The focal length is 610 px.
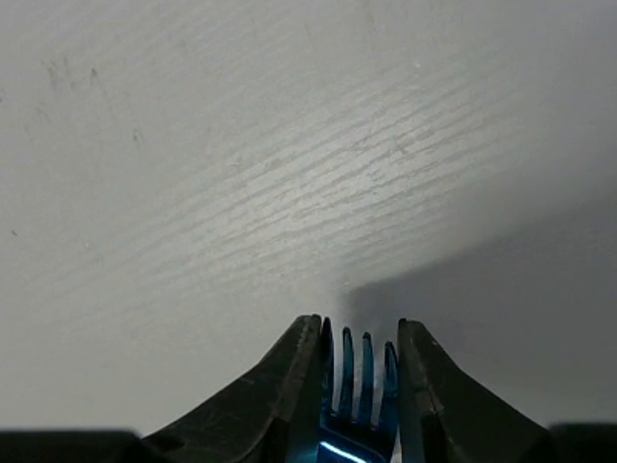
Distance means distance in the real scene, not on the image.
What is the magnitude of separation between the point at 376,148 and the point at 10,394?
15.0 cm

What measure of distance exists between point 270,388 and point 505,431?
0.038 m

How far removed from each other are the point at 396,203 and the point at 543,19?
0.180ft

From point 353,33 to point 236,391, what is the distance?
0.307 ft

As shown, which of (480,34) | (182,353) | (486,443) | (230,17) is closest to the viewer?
(486,443)

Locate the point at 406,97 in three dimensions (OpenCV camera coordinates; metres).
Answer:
(0.024, -0.033, 0.148)

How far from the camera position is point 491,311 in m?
0.149

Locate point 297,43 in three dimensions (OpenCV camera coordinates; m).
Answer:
(-0.002, -0.047, 0.155)

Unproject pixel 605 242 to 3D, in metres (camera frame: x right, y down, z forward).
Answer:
(0.070, 0.002, 0.137)

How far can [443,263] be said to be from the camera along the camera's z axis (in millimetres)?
151

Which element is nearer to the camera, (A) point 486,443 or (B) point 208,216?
(A) point 486,443

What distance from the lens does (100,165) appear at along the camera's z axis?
0.592 feet

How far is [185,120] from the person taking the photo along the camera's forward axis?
0.169m

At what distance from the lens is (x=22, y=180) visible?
0.626 feet

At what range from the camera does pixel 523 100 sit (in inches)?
5.45

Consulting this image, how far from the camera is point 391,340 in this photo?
15.9 cm

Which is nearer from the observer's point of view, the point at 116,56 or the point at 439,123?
the point at 439,123

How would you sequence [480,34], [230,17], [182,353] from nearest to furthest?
[480,34]
[230,17]
[182,353]

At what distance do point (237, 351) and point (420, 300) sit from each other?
0.184 ft

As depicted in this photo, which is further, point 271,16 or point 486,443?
point 271,16

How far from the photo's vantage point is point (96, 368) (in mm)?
194

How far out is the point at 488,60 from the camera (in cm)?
14.0

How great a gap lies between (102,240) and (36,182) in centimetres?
2.8
